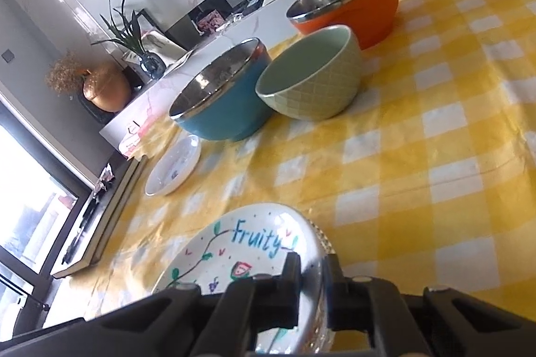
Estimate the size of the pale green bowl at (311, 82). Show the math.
True span ≈ 8.6 cm
Opposite edges: (274, 110), (359, 46)
Span in pixels = √((359 − 274)² + (110 − 46)²) = 106 px
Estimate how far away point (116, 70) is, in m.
1.990
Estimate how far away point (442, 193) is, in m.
0.188
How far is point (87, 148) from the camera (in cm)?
220.4
